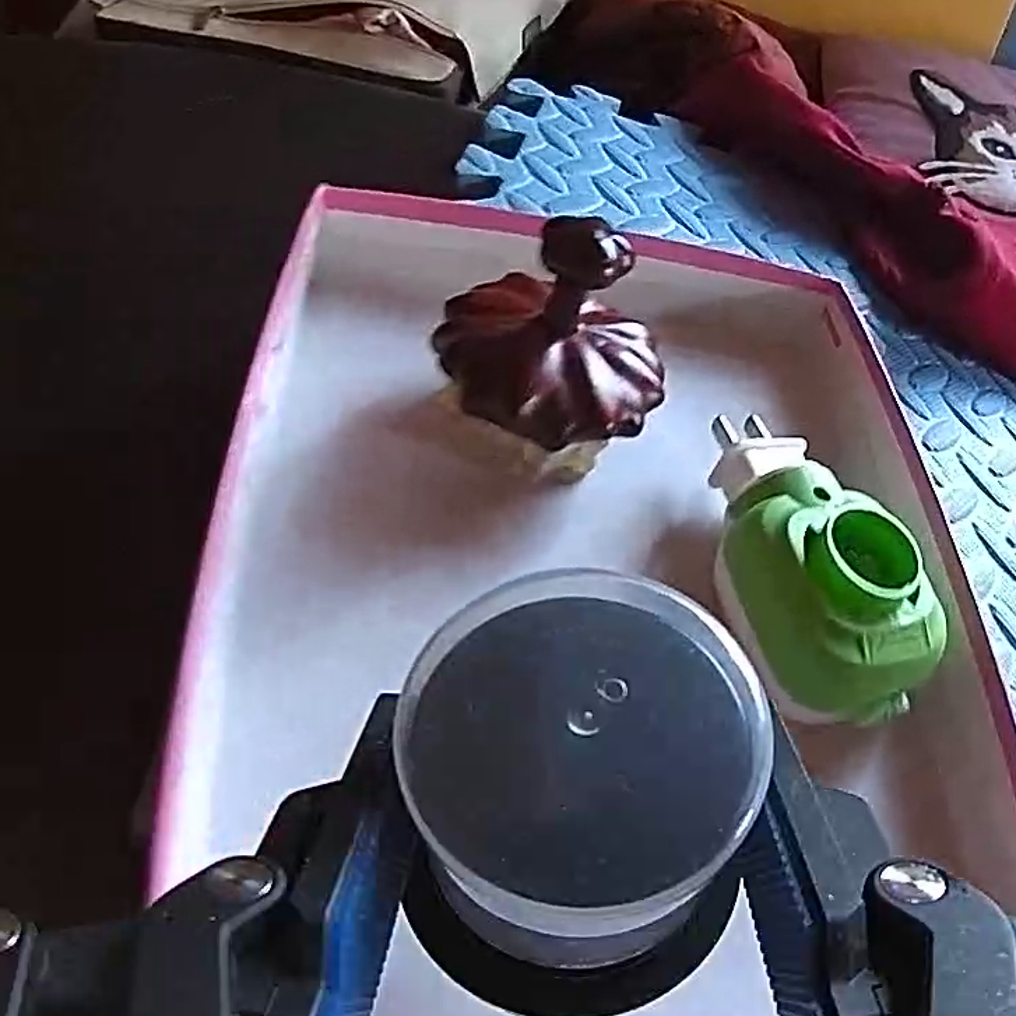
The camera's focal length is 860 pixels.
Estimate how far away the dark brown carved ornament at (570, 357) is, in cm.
23.9
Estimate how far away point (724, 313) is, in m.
0.293
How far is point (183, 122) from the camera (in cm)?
35.3
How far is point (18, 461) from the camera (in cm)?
21.7
